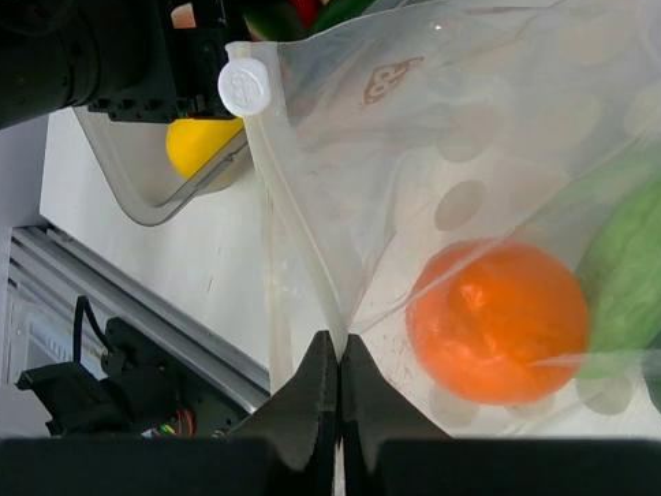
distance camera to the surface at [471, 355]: 252mm.
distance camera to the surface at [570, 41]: 314mm.
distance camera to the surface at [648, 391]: 298mm.
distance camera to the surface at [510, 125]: 335mm.
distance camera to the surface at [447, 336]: 260mm.
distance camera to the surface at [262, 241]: 450mm.
